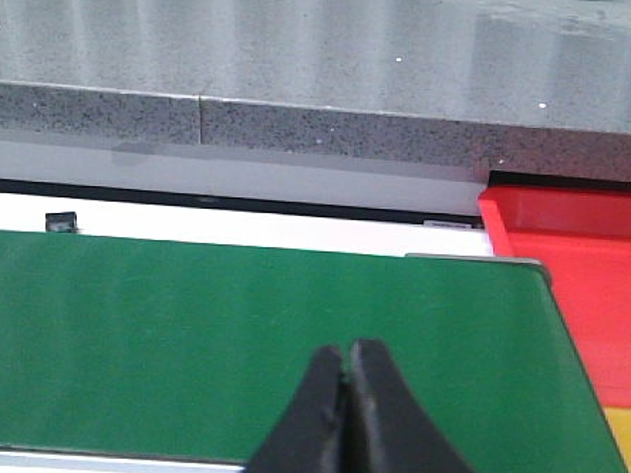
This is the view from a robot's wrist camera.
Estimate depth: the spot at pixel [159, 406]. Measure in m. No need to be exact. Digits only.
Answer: 0.27
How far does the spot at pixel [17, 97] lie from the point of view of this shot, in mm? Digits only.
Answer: 527
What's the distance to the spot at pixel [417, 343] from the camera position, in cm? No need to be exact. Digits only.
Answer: 31
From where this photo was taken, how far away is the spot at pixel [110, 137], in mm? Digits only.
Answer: 540
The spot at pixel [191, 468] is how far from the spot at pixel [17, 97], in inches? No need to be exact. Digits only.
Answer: 15
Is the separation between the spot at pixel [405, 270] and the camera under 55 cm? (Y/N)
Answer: Y.
